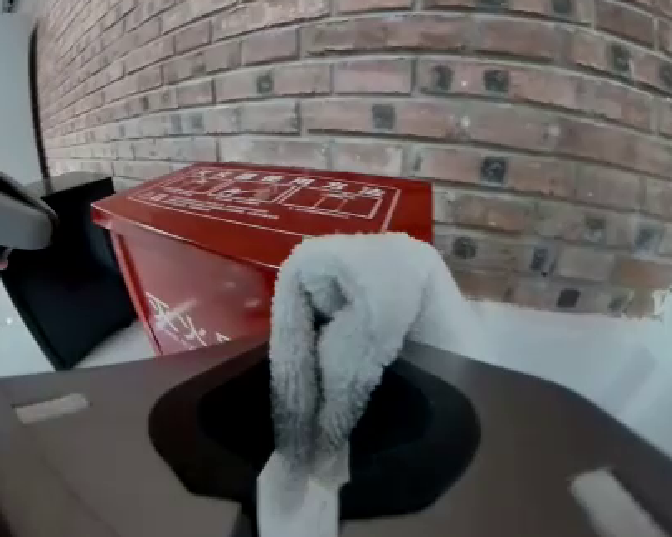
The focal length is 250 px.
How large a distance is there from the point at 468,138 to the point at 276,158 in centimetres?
31.0

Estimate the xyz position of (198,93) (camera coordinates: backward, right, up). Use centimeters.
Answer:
(-37.8, -27.9, 33.8)

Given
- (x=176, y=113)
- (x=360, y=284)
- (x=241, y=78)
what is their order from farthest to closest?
(x=176, y=113), (x=241, y=78), (x=360, y=284)

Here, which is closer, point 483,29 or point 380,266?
point 380,266

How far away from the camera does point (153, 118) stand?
451 mm

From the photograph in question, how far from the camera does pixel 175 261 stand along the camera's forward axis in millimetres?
184

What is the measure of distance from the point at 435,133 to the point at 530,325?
354mm

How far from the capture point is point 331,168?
1.231ft

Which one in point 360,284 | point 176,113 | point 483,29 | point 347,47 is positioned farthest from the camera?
point 176,113

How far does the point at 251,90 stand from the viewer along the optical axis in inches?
13.56

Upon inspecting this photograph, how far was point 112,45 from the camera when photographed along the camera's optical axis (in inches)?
14.75

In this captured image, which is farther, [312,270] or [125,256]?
[125,256]

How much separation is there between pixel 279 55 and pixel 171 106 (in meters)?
0.307

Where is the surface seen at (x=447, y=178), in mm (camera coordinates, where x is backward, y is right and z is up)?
(-325, 161, 122)

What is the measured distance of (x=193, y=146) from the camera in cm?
45.0

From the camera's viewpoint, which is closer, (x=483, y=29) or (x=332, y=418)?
(x=332, y=418)

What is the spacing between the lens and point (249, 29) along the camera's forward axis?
0.283 metres

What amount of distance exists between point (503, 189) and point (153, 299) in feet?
1.545

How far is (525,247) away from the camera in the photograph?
337 mm

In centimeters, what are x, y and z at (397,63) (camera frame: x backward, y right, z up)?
(-26.0, 8.8, 26.9)

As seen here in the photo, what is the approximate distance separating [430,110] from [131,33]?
2.496ft

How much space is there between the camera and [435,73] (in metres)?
0.253

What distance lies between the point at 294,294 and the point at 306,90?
0.370 metres
